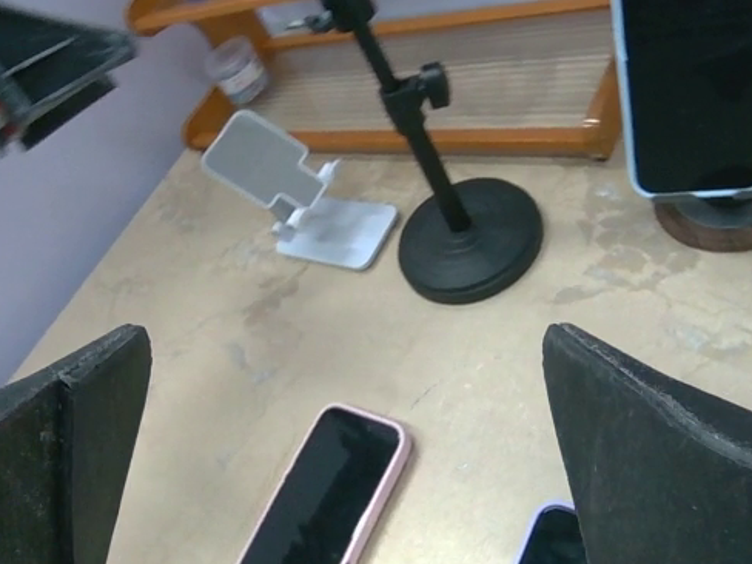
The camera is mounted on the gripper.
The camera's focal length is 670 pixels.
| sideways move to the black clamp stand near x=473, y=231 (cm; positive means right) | 9 |
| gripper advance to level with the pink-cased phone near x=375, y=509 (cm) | 6 |
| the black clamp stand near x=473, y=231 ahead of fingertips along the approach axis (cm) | 24 |
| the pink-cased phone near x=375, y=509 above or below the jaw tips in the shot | below |
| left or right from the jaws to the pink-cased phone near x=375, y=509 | right |
